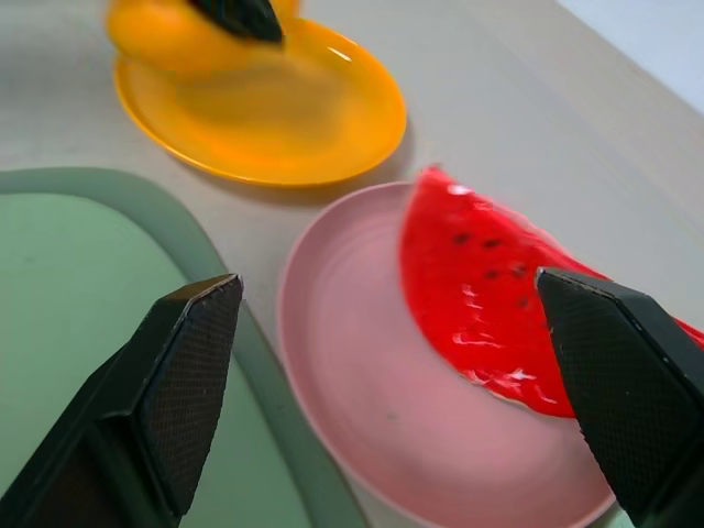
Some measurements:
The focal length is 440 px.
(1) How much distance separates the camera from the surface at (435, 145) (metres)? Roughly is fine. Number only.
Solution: 0.34
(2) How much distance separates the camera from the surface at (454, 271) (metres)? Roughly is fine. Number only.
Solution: 0.24
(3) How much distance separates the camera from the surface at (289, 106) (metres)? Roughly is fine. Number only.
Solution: 0.32
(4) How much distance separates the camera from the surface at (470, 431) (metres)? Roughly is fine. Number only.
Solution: 0.20
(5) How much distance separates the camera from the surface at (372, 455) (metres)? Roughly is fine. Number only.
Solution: 0.18
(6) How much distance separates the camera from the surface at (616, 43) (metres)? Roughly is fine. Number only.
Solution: 0.56
